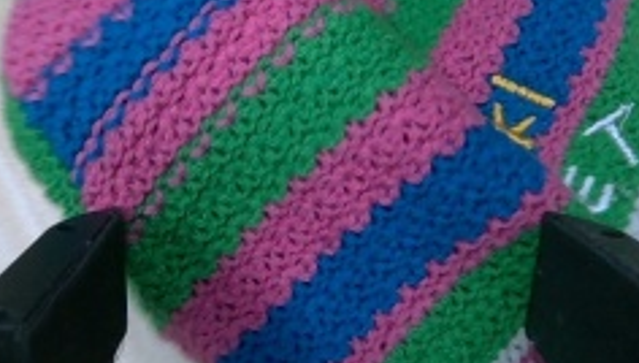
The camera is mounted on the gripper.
Which is more close to camera, the spot at x=120, y=104 or the spot at x=583, y=353?

the spot at x=583, y=353

Estimate the distance from the camera to the spot at x=109, y=196. (in m) A rough figure will do.

0.09 metres

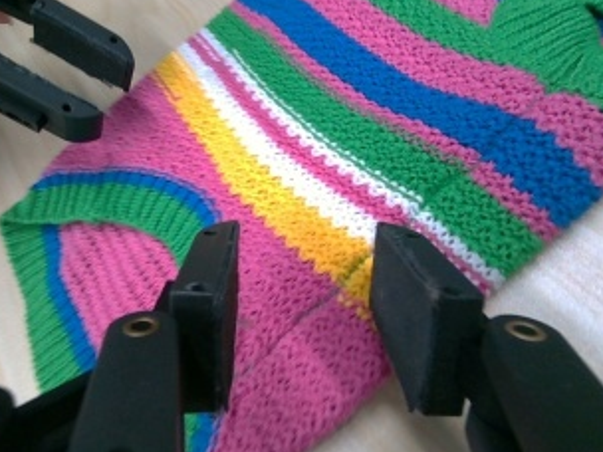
Which is more close to camera, the spot at x=161, y=314 or the spot at x=50, y=88?

the spot at x=161, y=314

Estimate the distance from the camera to the spot at x=582, y=139. (in m) A rough figure will do.

0.12 metres

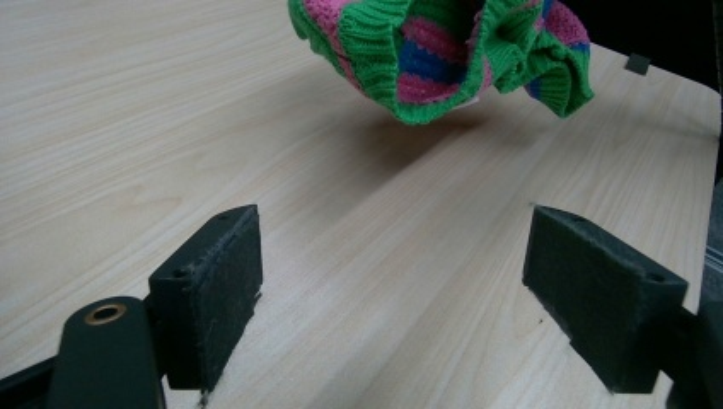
Which is more close to camera, the spot at x=676, y=263 or the spot at x=125, y=82?

the spot at x=676, y=263

Estimate the distance from the camera to the spot at x=693, y=345. (in m) A rough figure will do.

0.06 metres

